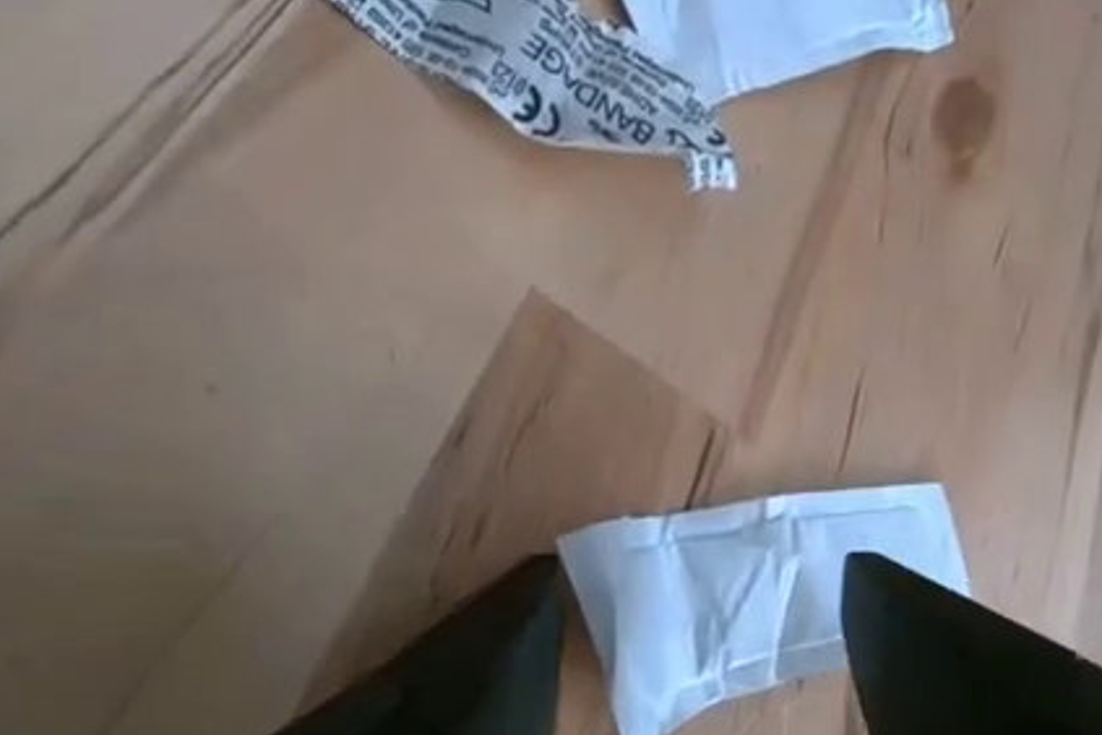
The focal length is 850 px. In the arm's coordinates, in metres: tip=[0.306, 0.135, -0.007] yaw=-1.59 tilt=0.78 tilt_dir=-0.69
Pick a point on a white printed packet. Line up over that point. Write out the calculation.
White printed packet: at (741, 27)
Where the gripper would land: (700, 585)
Error right in the picture: about 0.008 m
Error up in the picture: about 0.088 m
Picture right, in the arm's axes = (cos(yaw), sin(yaw)) = (cos(-1.59), sin(-1.59)) = (-0.019, -1.000)
Picture up, in the arm's axes = (-sin(yaw), cos(yaw)) = (1.000, -0.019)
Move = error right * picture right + error up * picture up = 0.008 * (-0.019, -1.000) + 0.088 * (1.000, -0.019) = (0.088, -0.010) m
Goal = tip + move = (0.306, 0.135) + (0.088, -0.010) = (0.394, 0.125) m
Length of the move = sqrt(0.088^2 + (-0.010)^2) = 0.089 m
Lined up before the move (within 0.02 m)? 0.089 >= 0.02, so no
